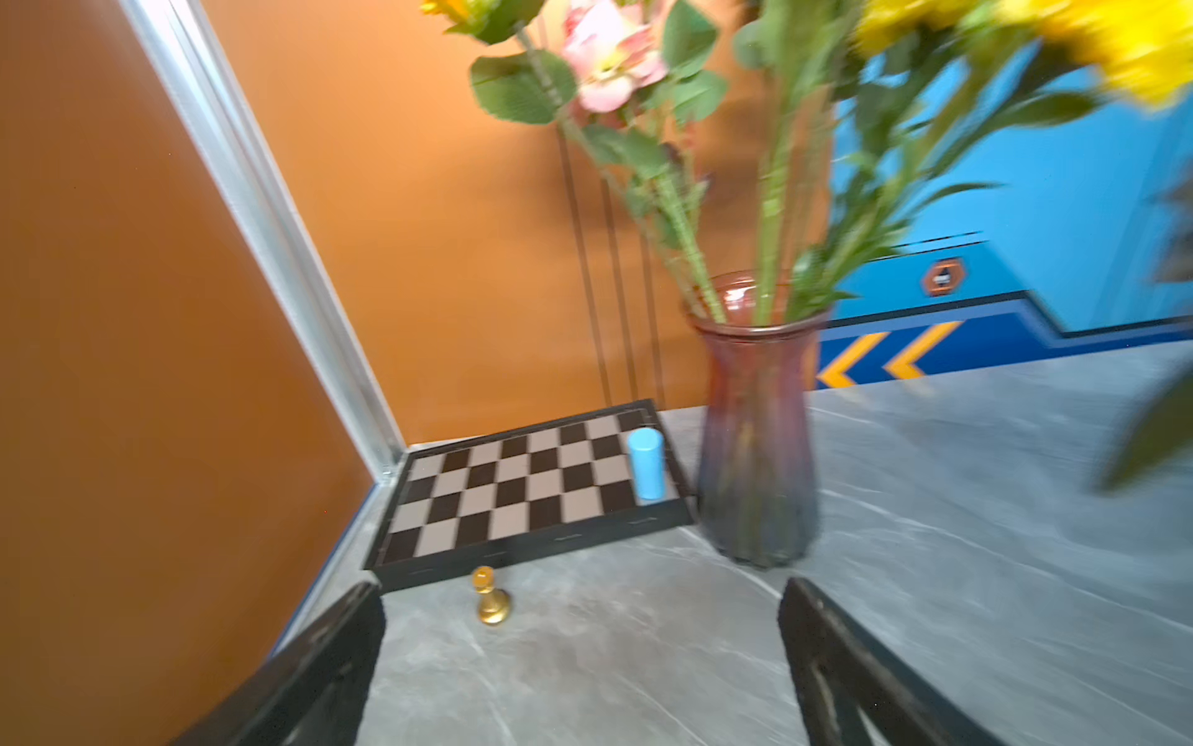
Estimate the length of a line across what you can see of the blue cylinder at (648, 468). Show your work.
Actual size ≈ 7.0 cm
Edge pixels: (643, 427), (653, 504)
Size in pixels = √((653 - 643)² + (504 - 427)²) = 78 px
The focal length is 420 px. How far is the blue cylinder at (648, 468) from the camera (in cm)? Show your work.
Distance from the camera = focal length × actual size / size in pixels = 420 × 7.0 / 78 = 37.7 cm
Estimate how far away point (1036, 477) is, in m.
0.375
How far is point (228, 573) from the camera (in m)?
0.368
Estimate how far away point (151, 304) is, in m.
0.348
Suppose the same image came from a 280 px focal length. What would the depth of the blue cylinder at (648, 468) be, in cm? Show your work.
Distance from the camera = focal length × actual size / size in pixels = 280 × 7.0 / 78 = 25.1 cm
